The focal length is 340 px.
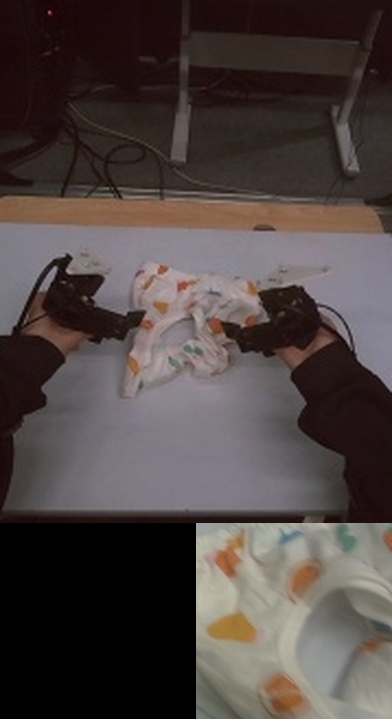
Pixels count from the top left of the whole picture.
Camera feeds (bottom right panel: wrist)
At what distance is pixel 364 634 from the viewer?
0.235m

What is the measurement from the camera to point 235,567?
245 mm

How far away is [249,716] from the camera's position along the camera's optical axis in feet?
0.607

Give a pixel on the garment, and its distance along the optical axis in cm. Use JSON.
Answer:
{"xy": [293, 638], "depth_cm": 21.1}

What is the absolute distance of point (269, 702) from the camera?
0.184 meters

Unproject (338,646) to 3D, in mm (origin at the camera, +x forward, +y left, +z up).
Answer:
(224, -26, -16)

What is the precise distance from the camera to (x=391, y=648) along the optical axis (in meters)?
0.232

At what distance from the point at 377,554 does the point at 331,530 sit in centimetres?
3.8

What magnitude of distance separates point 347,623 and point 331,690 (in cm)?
4.9

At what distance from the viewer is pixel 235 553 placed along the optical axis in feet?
0.828

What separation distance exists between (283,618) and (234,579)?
50 mm

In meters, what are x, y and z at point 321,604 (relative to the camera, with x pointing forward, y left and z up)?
(0.239, -0.017, 0.011)

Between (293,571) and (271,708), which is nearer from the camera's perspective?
(271,708)

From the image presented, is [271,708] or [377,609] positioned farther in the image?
[377,609]

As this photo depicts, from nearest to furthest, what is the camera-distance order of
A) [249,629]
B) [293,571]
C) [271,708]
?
[271,708]
[249,629]
[293,571]

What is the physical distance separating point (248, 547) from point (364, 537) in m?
0.088

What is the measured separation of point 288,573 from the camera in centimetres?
24.1

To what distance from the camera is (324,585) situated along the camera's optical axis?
0.229 meters
